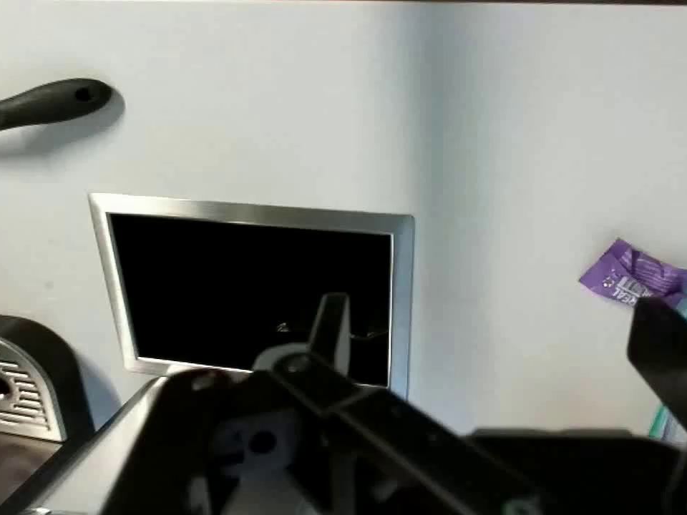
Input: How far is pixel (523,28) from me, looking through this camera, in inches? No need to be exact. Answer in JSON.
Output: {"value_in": 13}
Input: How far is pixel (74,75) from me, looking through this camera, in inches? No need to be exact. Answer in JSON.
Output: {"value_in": 17}
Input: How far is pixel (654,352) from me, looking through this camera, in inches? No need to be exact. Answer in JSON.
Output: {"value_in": 5}
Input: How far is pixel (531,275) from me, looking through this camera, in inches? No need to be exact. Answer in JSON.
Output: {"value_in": 16}
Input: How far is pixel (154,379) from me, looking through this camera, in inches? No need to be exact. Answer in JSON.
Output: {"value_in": 22}
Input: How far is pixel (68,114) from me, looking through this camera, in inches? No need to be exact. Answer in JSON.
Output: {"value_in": 17}
